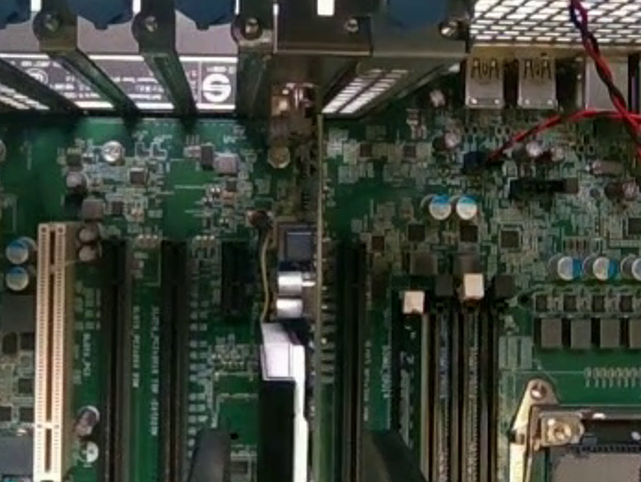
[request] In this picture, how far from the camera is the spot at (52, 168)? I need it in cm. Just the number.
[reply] 24.8
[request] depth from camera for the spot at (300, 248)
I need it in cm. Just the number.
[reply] 19.3
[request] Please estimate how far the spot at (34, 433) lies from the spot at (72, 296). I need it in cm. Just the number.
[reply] 4.7
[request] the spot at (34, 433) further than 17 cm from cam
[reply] yes
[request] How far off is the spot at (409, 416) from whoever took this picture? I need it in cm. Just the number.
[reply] 26.7
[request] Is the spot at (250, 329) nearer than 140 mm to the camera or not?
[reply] no
